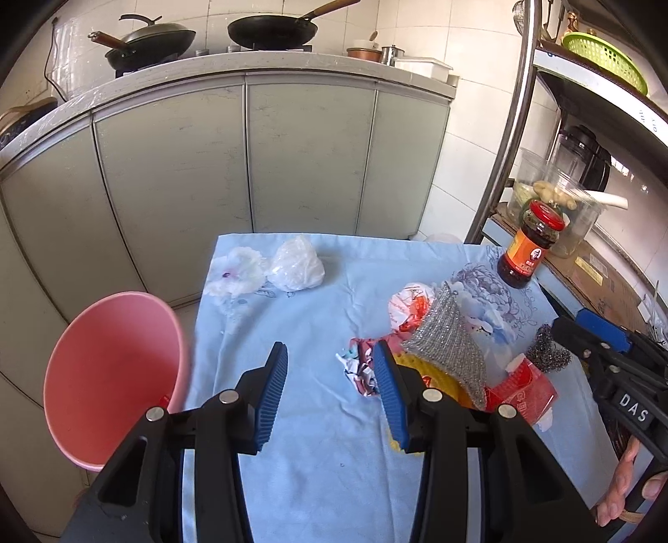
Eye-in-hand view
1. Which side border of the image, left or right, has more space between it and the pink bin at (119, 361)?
Right
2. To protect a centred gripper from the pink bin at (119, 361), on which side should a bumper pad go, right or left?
Left
